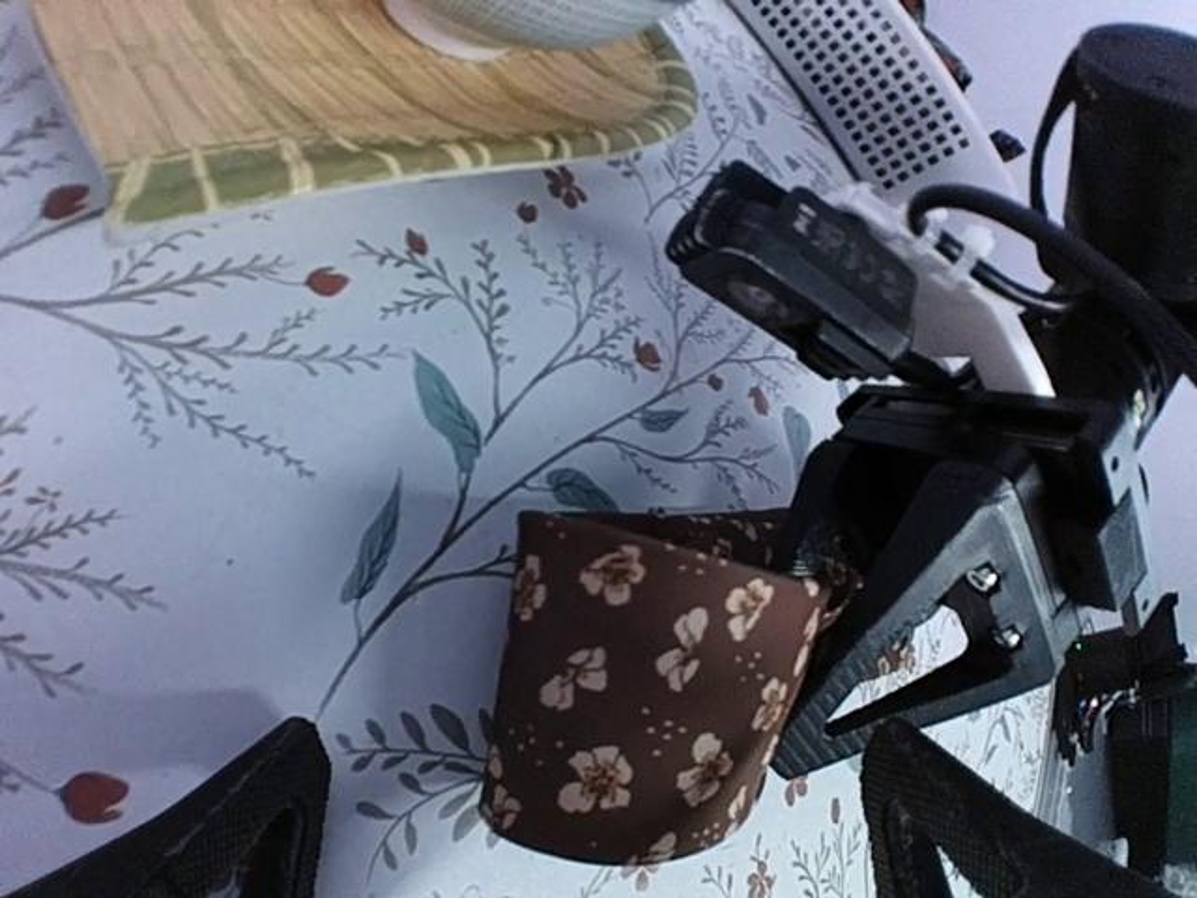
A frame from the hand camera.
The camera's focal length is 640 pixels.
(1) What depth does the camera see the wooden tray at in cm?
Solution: about 8.8 centimeters
